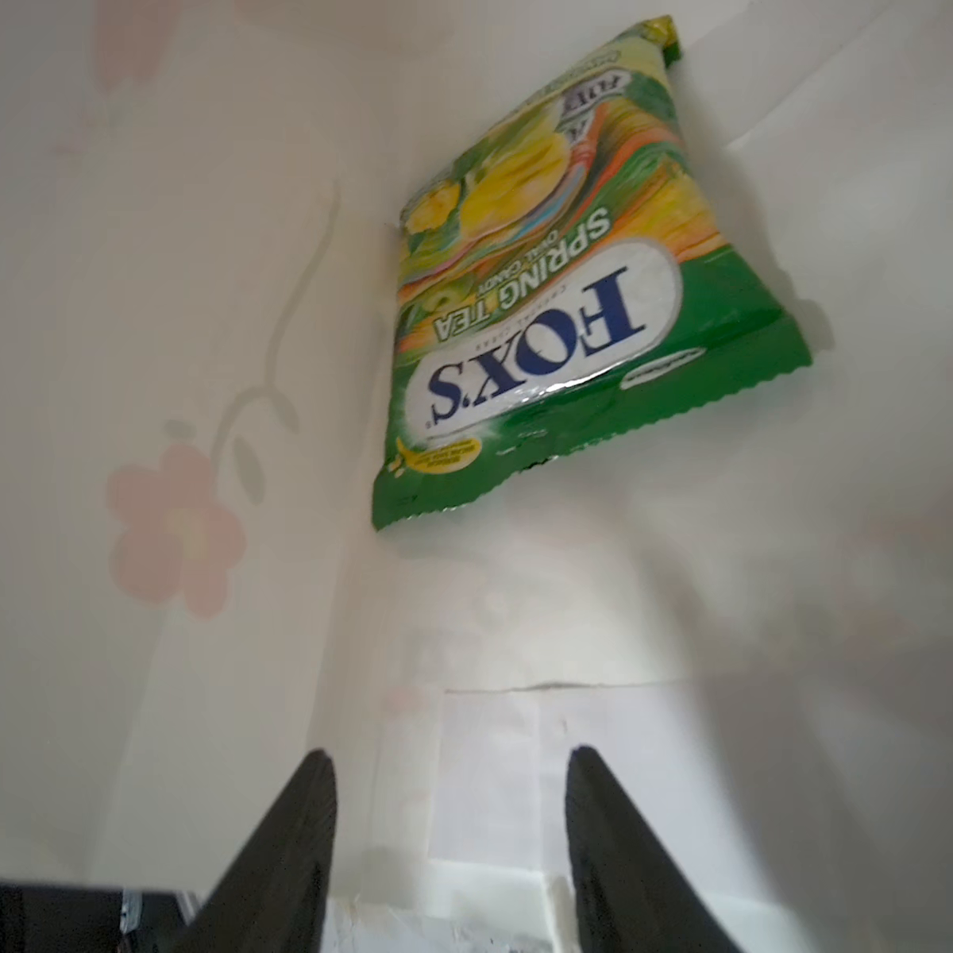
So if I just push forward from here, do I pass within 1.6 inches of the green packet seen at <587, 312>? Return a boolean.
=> False
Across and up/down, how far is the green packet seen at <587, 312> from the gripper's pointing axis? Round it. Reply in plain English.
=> Go 2 inches to the right and 2 inches up.
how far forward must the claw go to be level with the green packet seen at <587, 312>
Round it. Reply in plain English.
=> The green packet seen at <587, 312>: 4 inches.
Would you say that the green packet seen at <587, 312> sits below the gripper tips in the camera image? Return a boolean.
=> False.
